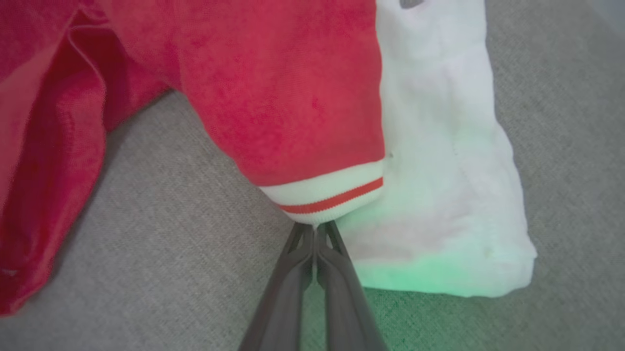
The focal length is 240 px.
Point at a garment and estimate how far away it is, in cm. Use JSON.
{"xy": [272, 64], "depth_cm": 7.6}
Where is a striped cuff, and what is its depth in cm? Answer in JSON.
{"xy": [322, 198], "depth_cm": 8.5}
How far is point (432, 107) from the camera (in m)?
0.10
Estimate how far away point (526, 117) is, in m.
0.12
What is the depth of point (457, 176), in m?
0.10
